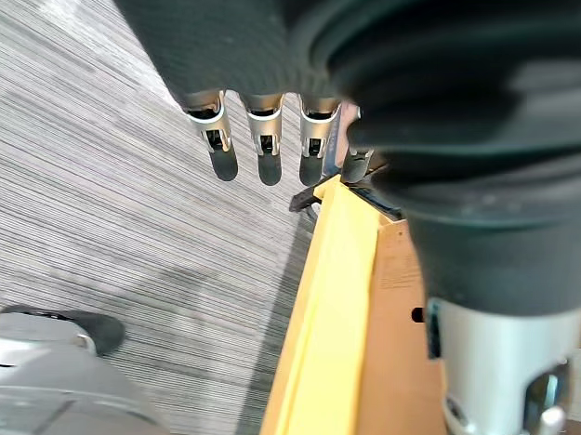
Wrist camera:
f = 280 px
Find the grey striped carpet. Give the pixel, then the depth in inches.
(x=102, y=182), 21.7in
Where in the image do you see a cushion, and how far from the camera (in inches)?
no cushion in view
